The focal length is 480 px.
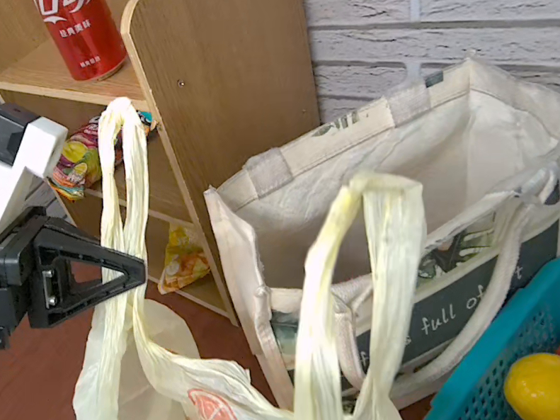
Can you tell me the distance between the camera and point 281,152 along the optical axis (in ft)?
1.521

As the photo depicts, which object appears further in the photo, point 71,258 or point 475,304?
point 475,304

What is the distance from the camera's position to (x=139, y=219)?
12.61 inches

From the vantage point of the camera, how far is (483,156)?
53.8cm

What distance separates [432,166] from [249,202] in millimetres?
209

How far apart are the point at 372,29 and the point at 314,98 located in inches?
4.41

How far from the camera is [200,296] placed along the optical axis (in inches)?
25.85

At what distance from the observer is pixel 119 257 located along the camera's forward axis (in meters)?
0.325

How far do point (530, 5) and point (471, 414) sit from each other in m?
0.358

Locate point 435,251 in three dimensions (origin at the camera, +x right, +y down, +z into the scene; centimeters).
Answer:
(12.4, 3.2, 44.2)

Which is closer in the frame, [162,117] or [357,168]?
[162,117]

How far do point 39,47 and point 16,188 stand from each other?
0.415 meters

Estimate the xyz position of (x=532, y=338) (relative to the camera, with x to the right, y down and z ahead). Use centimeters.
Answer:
(21.5, 10.7, 48.6)

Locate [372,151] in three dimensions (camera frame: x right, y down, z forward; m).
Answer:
(0.083, -0.054, 0.495)

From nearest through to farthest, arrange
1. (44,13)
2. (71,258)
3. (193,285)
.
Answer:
(71,258) → (44,13) → (193,285)

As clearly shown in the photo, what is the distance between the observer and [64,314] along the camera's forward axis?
1.058ft

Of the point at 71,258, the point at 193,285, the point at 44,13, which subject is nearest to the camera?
the point at 71,258

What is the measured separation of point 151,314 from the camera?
36.6 cm

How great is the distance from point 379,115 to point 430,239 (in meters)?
0.147

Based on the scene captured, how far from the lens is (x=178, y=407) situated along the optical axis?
355 millimetres

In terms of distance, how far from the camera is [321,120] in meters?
0.721

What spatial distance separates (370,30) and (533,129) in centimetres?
22.0
